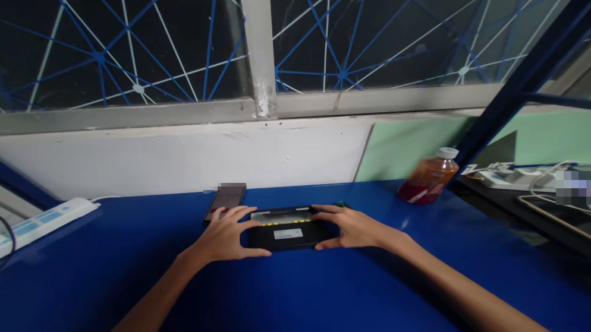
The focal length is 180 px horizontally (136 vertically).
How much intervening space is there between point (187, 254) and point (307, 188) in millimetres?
369

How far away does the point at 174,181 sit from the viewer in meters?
0.471

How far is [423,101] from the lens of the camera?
0.549m

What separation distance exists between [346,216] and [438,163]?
0.253m

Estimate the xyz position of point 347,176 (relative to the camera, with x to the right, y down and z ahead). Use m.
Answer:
(0.148, 0.040, 0.563)

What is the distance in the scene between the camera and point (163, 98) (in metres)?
0.392

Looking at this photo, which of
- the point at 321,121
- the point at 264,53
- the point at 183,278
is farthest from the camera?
the point at 321,121

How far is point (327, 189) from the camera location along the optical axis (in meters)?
0.582

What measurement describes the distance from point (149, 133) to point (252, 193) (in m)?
0.327

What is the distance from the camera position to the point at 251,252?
0.311m

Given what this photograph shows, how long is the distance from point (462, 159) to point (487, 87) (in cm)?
26.8

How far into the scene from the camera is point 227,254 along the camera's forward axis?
0.935 ft

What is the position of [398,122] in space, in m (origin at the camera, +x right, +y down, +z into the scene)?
(0.231, -0.131, 0.453)

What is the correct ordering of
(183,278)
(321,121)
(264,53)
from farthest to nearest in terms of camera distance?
(321,121)
(264,53)
(183,278)

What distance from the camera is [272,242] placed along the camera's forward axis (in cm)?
35.1

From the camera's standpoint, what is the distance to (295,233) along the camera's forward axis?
0.366 meters

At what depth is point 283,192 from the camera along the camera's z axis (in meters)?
0.540

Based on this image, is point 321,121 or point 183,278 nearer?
point 183,278

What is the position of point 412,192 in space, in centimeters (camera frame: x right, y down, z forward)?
(26.9, 8.2, 46.8)

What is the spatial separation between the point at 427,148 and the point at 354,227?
36.9 cm

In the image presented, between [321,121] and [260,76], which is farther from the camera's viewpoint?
[321,121]

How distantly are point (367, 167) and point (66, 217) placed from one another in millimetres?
812

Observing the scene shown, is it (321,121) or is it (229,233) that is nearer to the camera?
(229,233)
